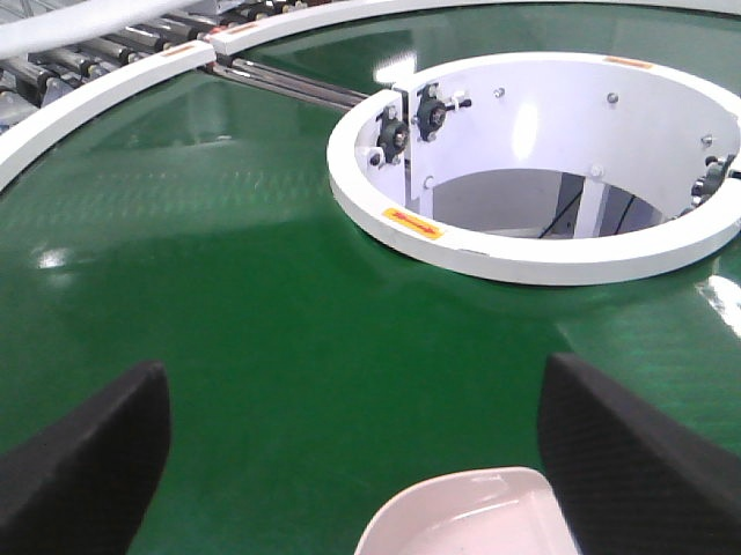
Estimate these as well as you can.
1. Quick one: is the pale pinkish-beige plastic dustpan at (x=463, y=517) leftward of the tool tip?
A: Yes B: No
B
2. I'd like the distance from the camera to the pale pinkish-beige plastic dustpan at (x=463, y=517).
A: 42.0 cm B: 21.5 cm
A
